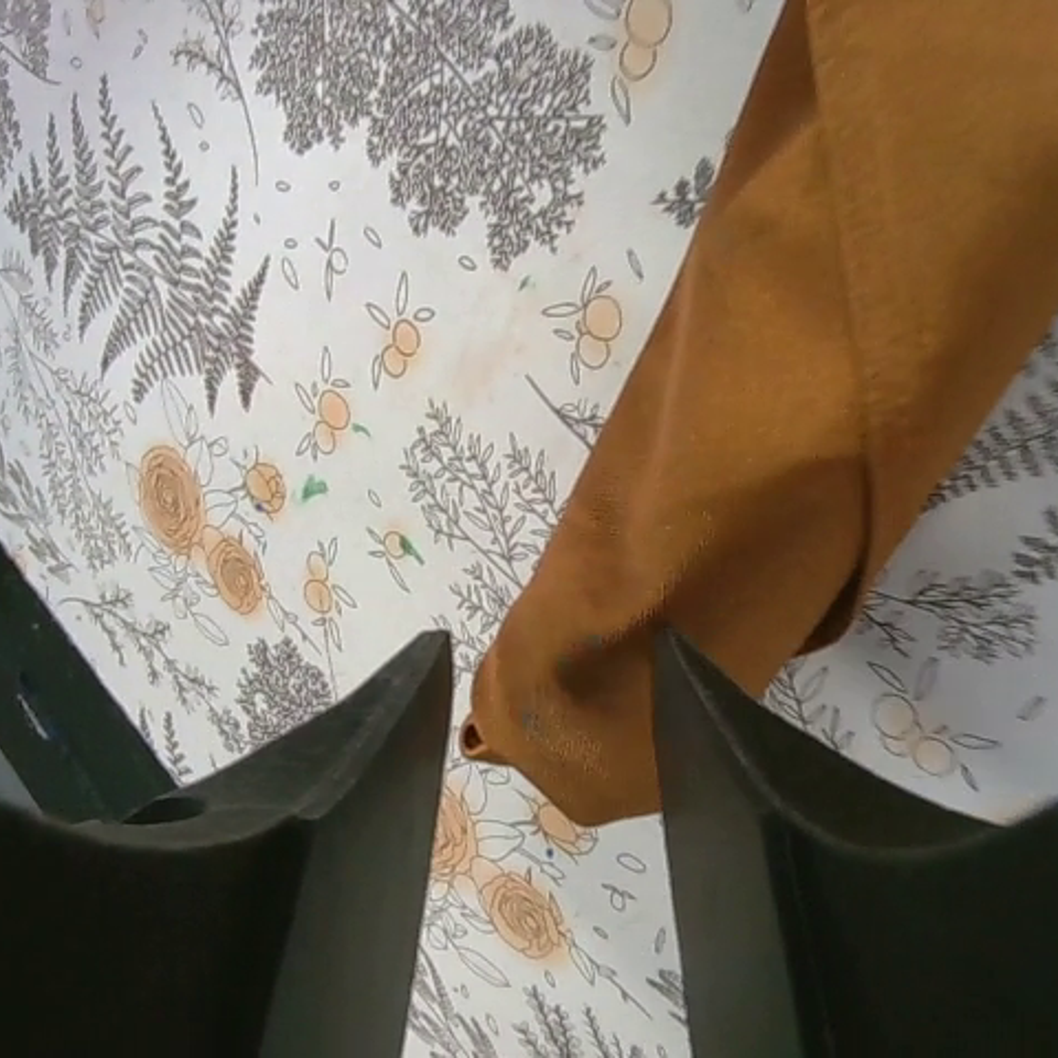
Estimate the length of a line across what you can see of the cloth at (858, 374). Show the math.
True size ≈ 5.4 cm
Edges: (686, 262), (965, 444)
Size in the image = sqrt((965 - 686)^2 + (444 - 262)^2) = 333 px
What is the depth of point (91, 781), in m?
0.402
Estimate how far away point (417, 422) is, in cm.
23.3
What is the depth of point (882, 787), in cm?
8.1
